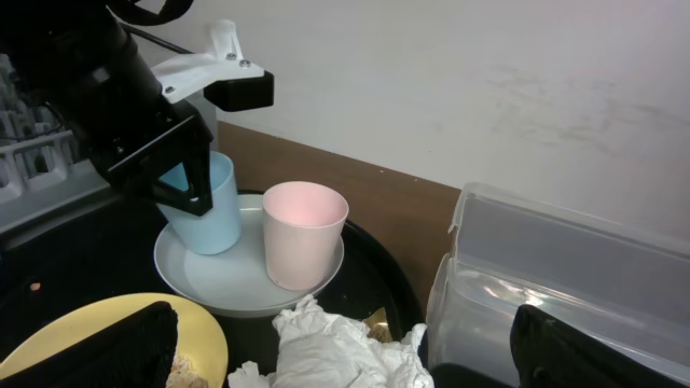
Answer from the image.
Toward the tissue near (x=345, y=350): must the cup near (x=221, y=217) shift left or right in the frame?
Right.
Is 0.2 m of forward travel enough to carry the fingertips beyond the point where they line up with the tissue near (x=345, y=350)? Answer yes or no.
Yes.
Which way in the image, up or down, should the robot move the cup near (x=221, y=217) to put it at the tissue near (x=345, y=350)?
Down.
